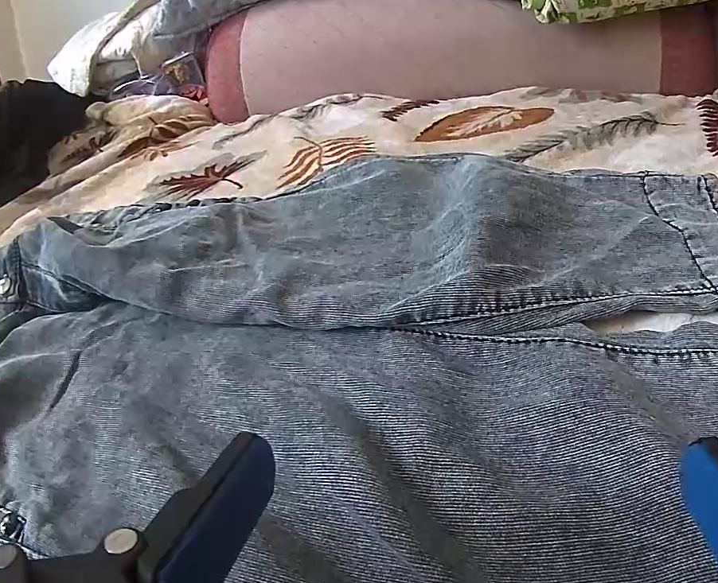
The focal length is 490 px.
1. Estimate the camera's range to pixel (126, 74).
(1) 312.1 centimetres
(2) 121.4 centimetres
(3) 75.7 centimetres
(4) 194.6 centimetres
3
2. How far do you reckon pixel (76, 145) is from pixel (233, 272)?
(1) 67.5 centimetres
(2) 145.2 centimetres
1
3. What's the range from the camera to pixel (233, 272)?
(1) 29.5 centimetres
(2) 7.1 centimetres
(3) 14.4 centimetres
1
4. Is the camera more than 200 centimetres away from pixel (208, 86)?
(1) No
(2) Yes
1
